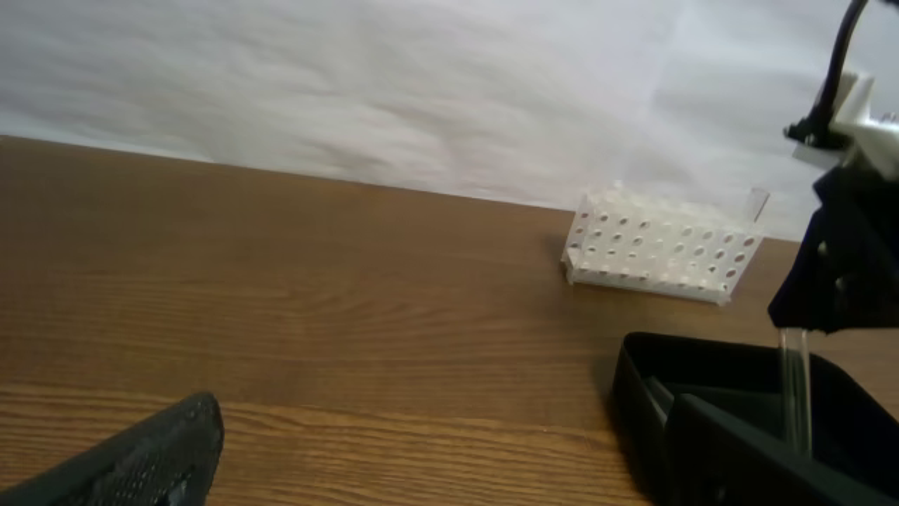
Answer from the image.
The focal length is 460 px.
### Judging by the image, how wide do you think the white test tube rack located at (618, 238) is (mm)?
99

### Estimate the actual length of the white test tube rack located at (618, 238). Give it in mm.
195

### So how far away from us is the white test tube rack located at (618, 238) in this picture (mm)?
468

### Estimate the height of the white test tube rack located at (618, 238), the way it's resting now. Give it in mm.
88

